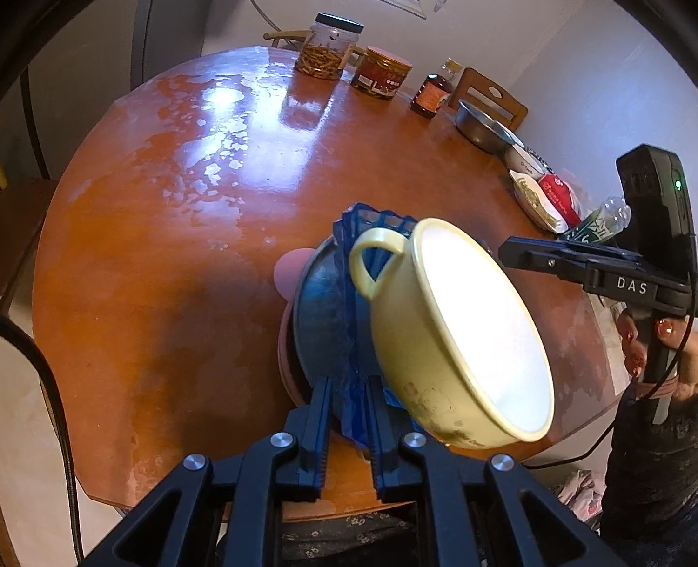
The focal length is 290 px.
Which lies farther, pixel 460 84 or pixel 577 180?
pixel 460 84

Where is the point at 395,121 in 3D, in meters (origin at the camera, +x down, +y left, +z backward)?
(-0.294, -0.082, -0.451)

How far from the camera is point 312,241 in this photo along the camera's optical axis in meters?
0.24

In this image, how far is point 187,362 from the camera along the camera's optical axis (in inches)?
6.00

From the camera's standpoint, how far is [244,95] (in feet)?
1.09

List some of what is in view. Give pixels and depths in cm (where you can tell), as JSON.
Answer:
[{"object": "pink plate", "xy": [289, 277], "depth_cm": 21.0}, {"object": "blue ruffled dish", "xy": [349, 308]}, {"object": "pale yellow bowl", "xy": [466, 340]}]

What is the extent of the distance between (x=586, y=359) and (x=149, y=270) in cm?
58.0

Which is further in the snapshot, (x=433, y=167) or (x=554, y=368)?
(x=433, y=167)

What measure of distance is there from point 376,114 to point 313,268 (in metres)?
0.41

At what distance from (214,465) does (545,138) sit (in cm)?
156.0

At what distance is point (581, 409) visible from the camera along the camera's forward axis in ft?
0.92

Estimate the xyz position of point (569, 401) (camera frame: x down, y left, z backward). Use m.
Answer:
(0.149, -0.297, -0.274)

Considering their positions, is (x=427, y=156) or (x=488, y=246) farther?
(x=427, y=156)

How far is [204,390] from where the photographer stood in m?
0.15

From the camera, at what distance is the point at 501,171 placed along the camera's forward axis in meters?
0.55

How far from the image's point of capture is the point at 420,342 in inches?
3.44

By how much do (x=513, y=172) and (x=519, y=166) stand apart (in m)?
0.07

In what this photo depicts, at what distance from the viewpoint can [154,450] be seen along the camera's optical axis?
117mm
